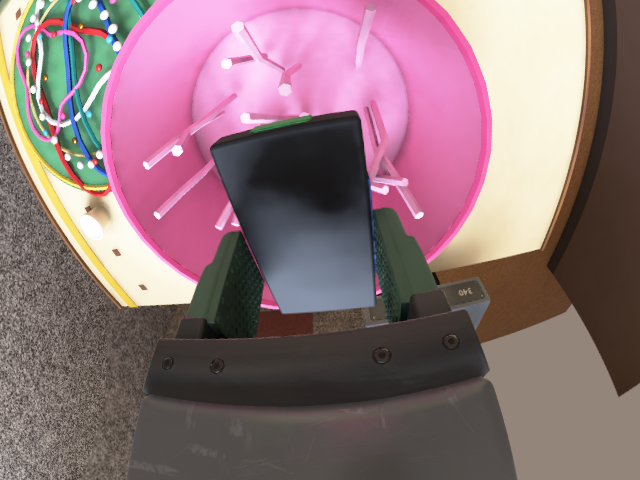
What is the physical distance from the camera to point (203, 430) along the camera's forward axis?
0.047 meters

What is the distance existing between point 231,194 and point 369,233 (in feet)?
0.207

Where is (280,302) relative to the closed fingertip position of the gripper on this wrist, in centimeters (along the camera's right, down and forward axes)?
(-2.0, 3.3, 2.1)

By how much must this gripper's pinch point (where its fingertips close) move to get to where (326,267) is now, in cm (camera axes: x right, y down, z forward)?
(0.7, 0.9, 0.1)

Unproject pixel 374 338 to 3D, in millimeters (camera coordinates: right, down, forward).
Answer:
(14, 25, 62)

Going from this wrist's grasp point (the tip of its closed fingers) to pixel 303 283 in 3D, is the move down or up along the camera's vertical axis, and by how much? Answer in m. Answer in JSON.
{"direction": "down", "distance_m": 0.019}

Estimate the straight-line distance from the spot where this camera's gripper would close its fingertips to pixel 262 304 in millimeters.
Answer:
230

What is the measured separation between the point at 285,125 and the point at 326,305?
0.339 ft

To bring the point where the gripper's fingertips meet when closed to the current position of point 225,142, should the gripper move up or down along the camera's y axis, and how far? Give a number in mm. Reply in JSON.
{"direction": "up", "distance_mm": 42}

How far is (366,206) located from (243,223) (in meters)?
0.055

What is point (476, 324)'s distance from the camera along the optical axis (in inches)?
22.58

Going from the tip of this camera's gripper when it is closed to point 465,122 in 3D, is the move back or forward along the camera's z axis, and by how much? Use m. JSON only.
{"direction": "forward", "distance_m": 0.091}

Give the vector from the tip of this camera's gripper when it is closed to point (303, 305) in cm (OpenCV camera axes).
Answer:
(-0.6, 3.4, 2.2)

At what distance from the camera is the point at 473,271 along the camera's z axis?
5.801 feet

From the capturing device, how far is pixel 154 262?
23.47 inches

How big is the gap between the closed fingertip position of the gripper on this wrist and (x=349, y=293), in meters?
0.035

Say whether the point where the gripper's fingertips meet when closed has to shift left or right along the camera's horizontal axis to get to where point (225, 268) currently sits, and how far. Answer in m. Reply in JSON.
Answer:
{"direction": "left", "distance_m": 0.035}

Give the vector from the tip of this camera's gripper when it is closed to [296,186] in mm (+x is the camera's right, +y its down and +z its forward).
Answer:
(-6, -26, -27)

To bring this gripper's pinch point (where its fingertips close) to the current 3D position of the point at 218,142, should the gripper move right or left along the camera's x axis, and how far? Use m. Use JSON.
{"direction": "left", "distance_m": 0.037}

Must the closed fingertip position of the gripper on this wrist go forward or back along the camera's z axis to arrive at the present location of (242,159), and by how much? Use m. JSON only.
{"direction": "back", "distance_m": 0.035}
